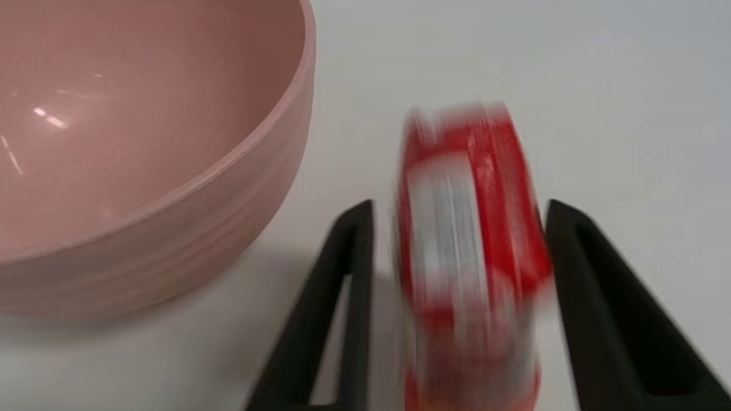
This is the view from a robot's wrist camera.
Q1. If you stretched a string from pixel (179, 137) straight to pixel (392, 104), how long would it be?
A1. Around 93 millimetres

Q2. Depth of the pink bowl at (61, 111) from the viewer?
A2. Around 257 millimetres

